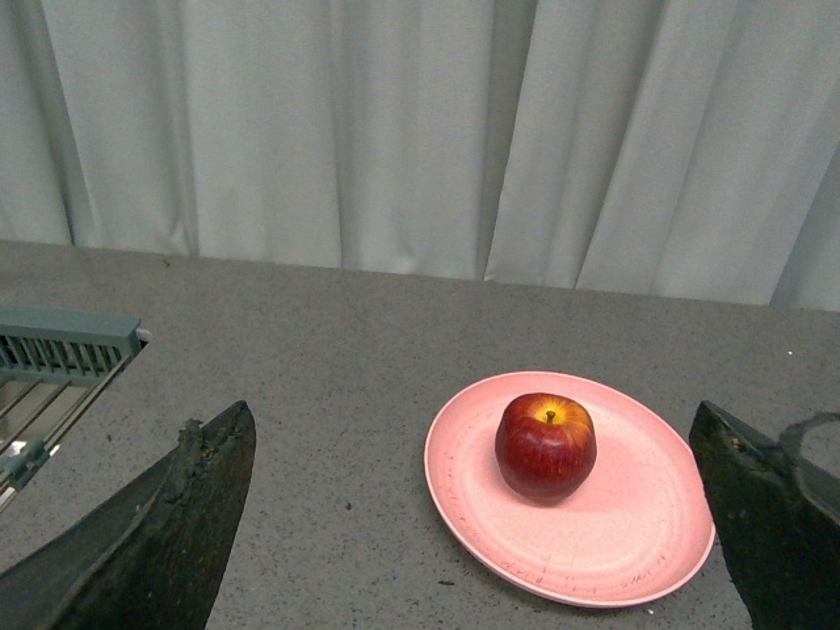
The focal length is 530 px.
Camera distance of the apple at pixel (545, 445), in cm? 37.5
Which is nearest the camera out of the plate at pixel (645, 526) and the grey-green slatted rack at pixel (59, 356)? plate
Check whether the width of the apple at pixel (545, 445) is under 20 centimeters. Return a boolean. true
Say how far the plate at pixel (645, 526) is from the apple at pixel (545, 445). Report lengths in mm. 111
